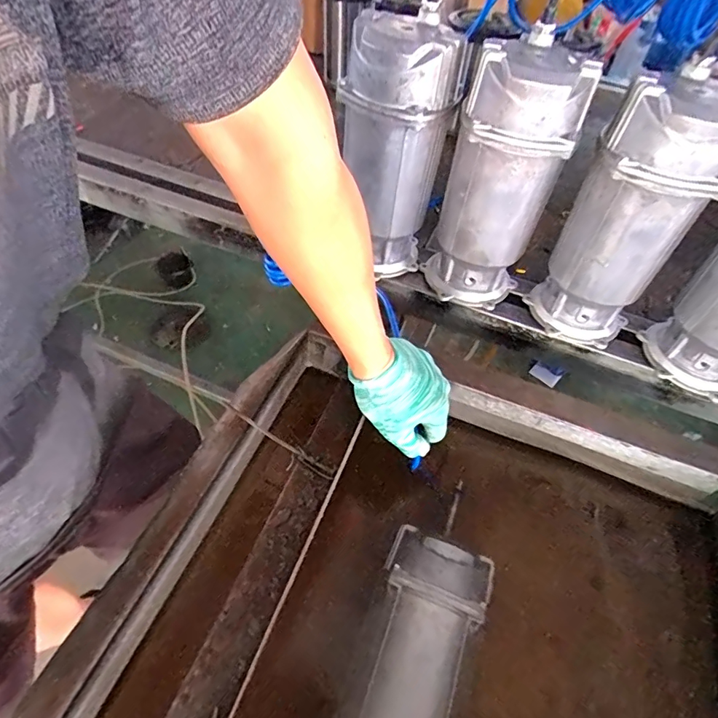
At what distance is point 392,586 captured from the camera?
51.5 cm

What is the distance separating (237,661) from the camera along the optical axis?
0.38 meters

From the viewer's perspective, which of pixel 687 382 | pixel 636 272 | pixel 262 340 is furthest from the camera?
pixel 262 340

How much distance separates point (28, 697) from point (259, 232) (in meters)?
0.40

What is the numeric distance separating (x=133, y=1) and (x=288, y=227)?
6.15 inches

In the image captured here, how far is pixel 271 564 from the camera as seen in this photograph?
42.7 cm

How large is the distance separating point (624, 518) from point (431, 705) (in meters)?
0.33

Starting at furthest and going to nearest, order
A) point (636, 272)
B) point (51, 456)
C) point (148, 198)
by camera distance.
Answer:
point (148, 198)
point (636, 272)
point (51, 456)

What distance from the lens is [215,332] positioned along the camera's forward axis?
1.74 metres

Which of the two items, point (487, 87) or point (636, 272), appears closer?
point (487, 87)

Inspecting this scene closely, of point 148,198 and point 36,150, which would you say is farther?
point 148,198

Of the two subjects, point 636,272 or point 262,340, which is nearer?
point 636,272

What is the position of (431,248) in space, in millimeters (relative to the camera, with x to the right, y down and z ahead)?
(116, -176, 742)

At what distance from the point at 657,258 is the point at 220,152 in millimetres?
487

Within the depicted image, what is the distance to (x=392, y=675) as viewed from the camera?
465mm

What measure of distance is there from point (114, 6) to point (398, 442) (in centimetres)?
39.7

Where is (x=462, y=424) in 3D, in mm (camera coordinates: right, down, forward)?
(141, 90, 638)

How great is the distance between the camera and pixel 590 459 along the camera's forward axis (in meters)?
0.59

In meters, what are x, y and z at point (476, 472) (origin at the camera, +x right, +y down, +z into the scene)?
(0.159, 0.154, 0.627)

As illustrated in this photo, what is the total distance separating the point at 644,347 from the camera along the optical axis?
24.66 inches

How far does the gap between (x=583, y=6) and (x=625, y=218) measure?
0.51 metres

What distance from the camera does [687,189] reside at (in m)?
0.47

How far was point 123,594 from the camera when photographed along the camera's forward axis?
40.5 cm
